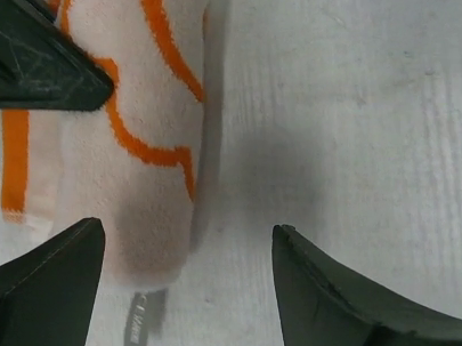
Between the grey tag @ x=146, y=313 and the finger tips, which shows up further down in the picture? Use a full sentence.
The grey tag @ x=146, y=313 is further down in the picture.
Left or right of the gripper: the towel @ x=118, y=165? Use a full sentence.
Measured against the claw, the towel @ x=118, y=165 lies left.
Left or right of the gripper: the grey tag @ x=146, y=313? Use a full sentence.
Measured against the claw, the grey tag @ x=146, y=313 lies left.
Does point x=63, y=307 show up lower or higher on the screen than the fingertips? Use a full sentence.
Point x=63, y=307 is lower in the camera image.
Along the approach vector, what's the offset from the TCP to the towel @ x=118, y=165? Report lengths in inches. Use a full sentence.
In the pointing direction, the distance still to close between the jaws and the towel @ x=118, y=165 is 1.4 in.
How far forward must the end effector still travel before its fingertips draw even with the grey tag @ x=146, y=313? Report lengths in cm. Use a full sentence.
Only counting the approach direction, the grey tag @ x=146, y=313 is forward of the fingertip plane by 1.1 cm.
